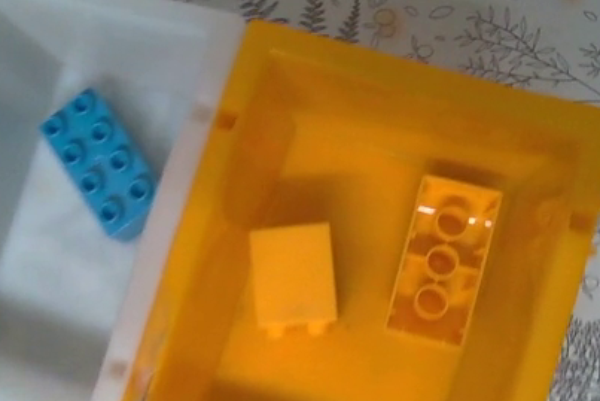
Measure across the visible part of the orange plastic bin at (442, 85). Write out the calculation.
Real size ≈ 13.3 cm
Edge pixels: (147, 229), (564, 336)
Size in the image = √((564 − 147)² + (336 − 229)²) = 431 px
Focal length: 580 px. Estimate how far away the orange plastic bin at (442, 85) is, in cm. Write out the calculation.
Depth = focal length × real size / size in the image = 580 × 13.3 / 431 = 17.9 cm
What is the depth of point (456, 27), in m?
0.257
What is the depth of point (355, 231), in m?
0.255
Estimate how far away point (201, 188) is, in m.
0.189
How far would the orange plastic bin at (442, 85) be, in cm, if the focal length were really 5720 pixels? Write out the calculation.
Depth = focal length × real size / size in the image = 5720 × 13.3 / 431 = 176.5 cm
